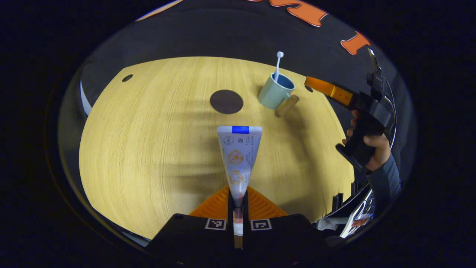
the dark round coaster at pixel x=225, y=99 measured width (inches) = 4
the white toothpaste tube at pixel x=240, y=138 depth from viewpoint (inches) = 4
